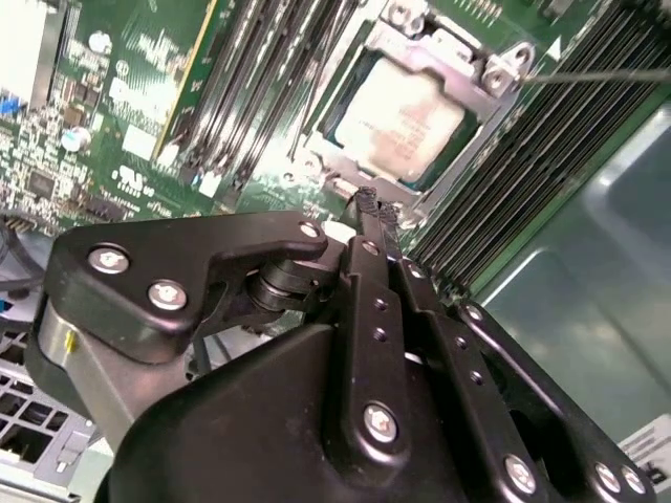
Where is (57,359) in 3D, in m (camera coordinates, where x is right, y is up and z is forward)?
(-0.050, -0.020, 0.074)

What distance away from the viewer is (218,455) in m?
0.05

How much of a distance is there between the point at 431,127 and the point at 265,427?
0.473 ft

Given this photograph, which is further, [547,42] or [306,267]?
[547,42]

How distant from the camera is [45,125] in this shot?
0.18 m

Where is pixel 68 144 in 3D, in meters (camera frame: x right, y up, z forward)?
(-0.116, 0.046, 0.181)

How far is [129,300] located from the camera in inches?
2.58

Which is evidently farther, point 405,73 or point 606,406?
point 405,73

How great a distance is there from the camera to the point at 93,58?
0.17m

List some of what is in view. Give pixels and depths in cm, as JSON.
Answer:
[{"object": "thin locking lever", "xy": [598, 77], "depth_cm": 16.6}, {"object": "silvery cpu cover", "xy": [474, 103], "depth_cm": 16.4}]

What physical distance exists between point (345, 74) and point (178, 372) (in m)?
0.14

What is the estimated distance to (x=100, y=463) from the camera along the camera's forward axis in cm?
17.9

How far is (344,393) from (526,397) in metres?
0.06

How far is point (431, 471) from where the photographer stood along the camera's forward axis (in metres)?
0.07

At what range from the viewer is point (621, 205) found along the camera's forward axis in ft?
0.56

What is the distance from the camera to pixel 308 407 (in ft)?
0.22

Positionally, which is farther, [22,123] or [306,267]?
[22,123]

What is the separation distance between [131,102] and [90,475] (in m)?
0.17
